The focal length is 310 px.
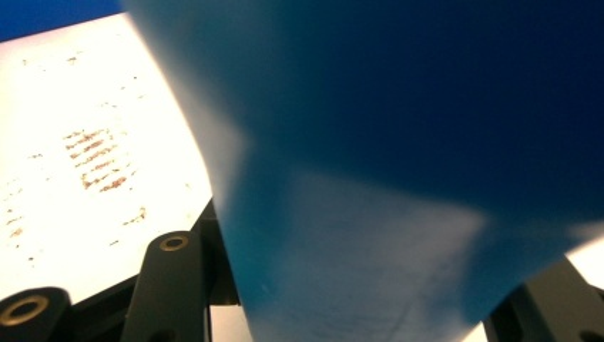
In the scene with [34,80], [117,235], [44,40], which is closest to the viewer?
[117,235]

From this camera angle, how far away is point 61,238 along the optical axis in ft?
0.57

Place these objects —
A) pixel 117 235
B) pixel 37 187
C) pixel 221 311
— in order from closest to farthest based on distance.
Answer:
pixel 221 311 < pixel 117 235 < pixel 37 187

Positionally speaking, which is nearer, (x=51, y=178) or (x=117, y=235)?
(x=117, y=235)

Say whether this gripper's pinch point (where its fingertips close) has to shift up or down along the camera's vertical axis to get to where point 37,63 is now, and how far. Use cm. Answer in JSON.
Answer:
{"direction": "up", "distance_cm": 10.8}

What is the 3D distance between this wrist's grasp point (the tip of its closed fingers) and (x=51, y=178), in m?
0.20

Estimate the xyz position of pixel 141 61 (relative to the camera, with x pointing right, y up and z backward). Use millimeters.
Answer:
(-155, 105, -298)

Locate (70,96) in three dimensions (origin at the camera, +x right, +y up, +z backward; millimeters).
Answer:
(-196, 63, -260)

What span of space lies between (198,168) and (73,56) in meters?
0.21

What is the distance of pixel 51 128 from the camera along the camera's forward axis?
0.23 m

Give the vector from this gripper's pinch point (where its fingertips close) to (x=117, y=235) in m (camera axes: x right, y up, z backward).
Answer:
(-0.114, -0.031, -0.064)

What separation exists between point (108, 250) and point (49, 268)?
0.03 meters

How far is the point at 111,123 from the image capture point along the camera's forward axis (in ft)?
0.78

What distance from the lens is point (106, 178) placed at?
0.667ft

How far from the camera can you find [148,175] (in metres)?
0.21

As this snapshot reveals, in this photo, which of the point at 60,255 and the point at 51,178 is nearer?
the point at 60,255

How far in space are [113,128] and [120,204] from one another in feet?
0.25

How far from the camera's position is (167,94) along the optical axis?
265 millimetres

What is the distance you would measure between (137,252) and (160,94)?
0.15m

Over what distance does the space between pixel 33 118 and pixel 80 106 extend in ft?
0.11

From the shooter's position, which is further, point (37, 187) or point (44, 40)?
point (44, 40)

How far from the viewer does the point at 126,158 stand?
215mm

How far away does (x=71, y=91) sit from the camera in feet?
0.87

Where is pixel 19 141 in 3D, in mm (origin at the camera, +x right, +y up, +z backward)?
(-205, 21, -223)

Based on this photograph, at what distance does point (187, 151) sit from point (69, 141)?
88 millimetres

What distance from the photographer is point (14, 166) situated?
20.9cm
